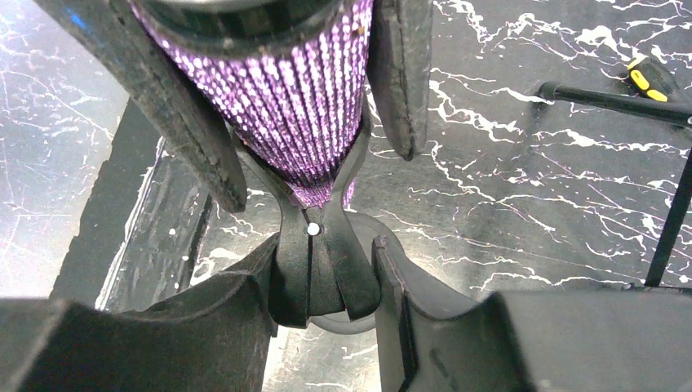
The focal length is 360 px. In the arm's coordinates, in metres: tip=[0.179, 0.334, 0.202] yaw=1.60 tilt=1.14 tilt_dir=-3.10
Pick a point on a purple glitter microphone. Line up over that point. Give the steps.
Purple glitter microphone: pixel (272, 57)
Going straight down, the gripper lands at: (328, 241)
Error right in the image ≈ -0.003 m
Error up in the image ≈ 0.017 m
Image right, in the arm's axes = (cos(yaw), sin(yaw)) = (cos(1.60), sin(1.60)) = (-0.029, 1.000)
Image up, in the arm's axes = (-sin(yaw), cos(yaw)) = (-1.000, -0.029)
Move = error right * image right + error up * image up = -0.003 * (-0.029, 1.000) + 0.017 * (-1.000, -0.029) = (-0.017, -0.003) m
Goal = tip + move = (0.179, 0.334) + (-0.017, -0.003) = (0.162, 0.331) m
Length of the move = sqrt((-0.017)^2 + (-0.003)^2) = 0.017 m
Already lined up (within 0.02 m)? 0.017 < 0.02, so yes
